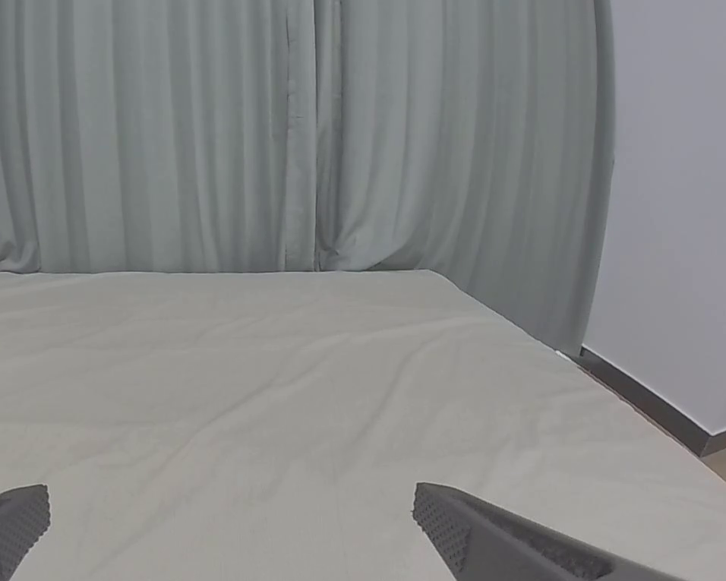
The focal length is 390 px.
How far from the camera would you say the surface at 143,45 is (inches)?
41.9

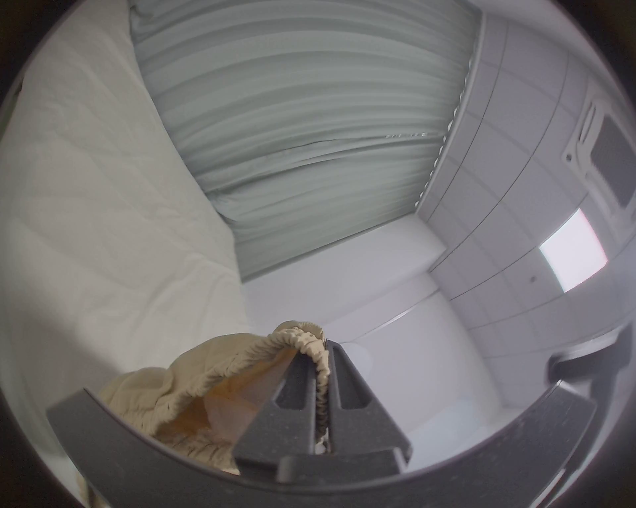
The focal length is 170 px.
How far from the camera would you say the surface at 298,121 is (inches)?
38.2

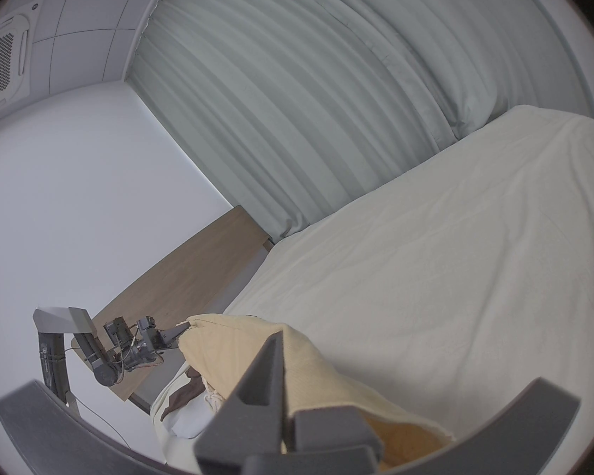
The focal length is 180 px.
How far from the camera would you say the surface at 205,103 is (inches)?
42.6

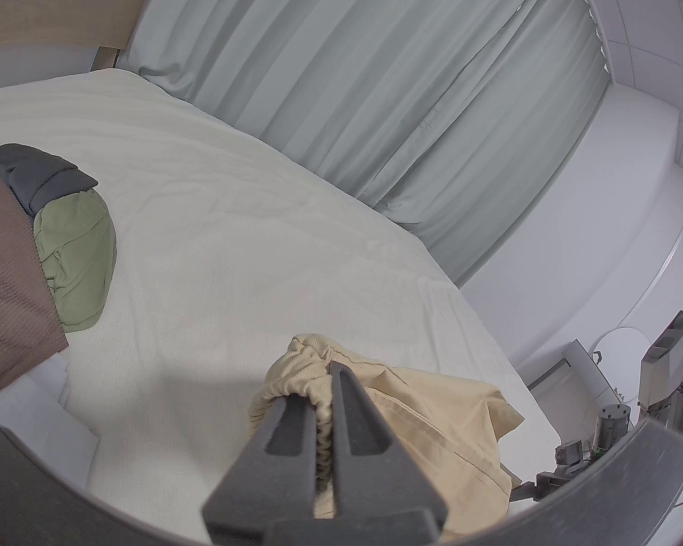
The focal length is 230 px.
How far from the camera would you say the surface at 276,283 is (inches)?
13.6

